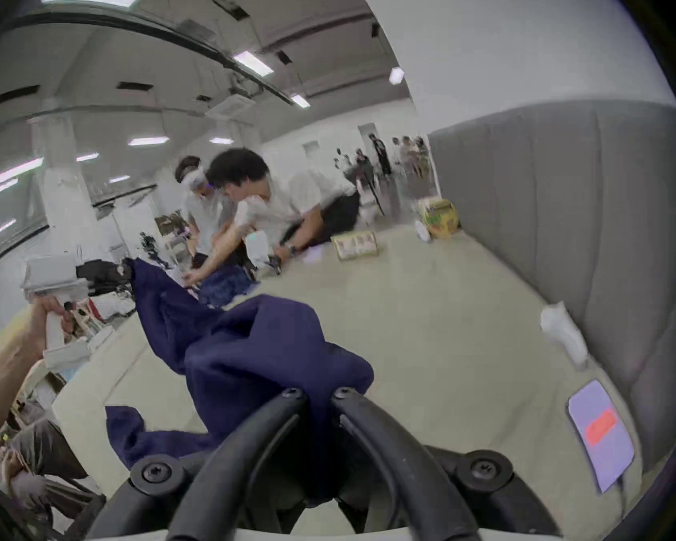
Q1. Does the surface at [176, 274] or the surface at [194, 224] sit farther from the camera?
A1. the surface at [194, 224]

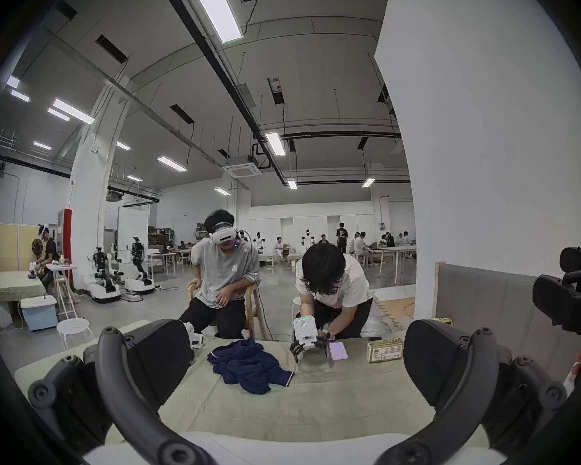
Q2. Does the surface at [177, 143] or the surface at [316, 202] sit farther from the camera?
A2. the surface at [316, 202]

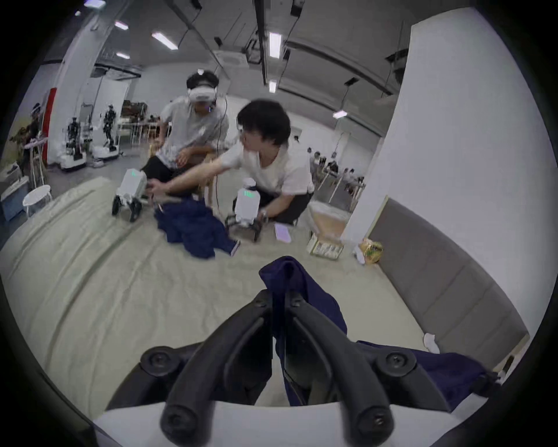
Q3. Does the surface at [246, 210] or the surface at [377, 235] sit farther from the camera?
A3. the surface at [377, 235]

